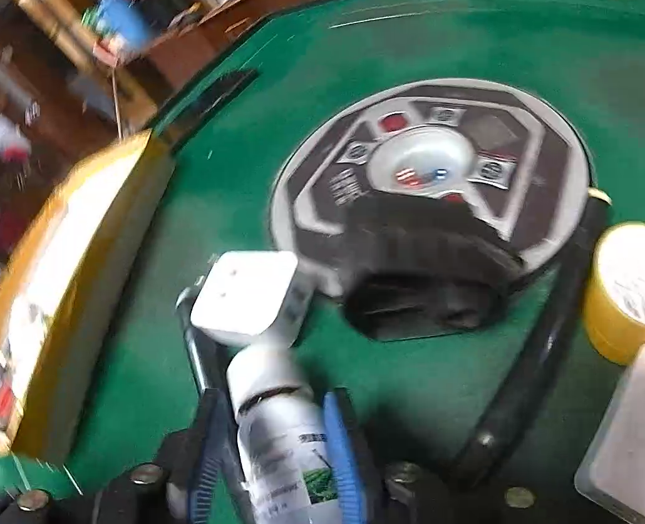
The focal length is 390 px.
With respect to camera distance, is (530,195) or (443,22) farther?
(443,22)

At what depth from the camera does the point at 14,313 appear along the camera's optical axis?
29.8 centimetres

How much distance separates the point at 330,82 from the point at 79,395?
318mm

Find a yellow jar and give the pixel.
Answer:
(638, 290)

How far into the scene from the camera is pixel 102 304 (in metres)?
0.237

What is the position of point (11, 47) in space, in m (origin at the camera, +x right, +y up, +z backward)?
(-2.733, 2.117, -2.260)

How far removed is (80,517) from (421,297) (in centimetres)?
12.0

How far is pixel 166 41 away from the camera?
1347mm

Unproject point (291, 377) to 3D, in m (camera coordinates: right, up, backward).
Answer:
(-0.010, -0.038, -0.122)

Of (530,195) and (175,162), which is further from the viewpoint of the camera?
(175,162)

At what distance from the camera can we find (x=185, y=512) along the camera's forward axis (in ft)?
0.201

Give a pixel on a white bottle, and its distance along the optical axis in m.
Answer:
[281,441], 0.101 m

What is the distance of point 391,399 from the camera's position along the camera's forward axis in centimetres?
13.9

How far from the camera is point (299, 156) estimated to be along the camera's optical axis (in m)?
0.263

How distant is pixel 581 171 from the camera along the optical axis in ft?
0.527

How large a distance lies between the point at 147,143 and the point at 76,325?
174 millimetres

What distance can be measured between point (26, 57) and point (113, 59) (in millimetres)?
2004

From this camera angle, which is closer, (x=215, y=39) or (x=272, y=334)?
(x=272, y=334)

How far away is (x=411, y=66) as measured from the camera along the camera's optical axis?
11.19 inches
